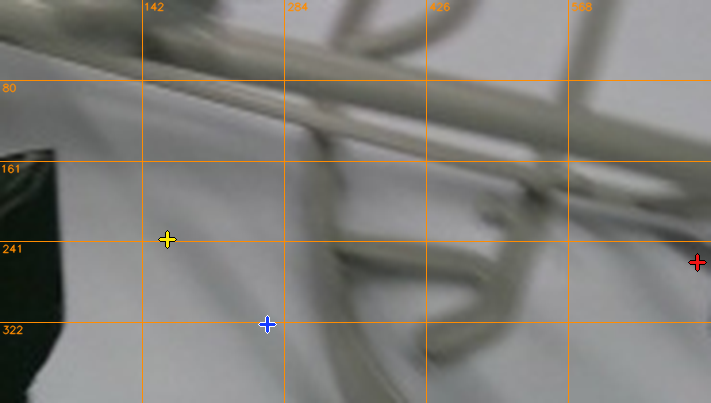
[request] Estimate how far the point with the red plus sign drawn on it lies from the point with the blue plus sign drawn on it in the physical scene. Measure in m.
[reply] 0.134
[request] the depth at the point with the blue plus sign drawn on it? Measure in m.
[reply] 0.247
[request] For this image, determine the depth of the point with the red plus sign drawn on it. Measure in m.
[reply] 0.266
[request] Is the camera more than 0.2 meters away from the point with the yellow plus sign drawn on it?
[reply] Yes.
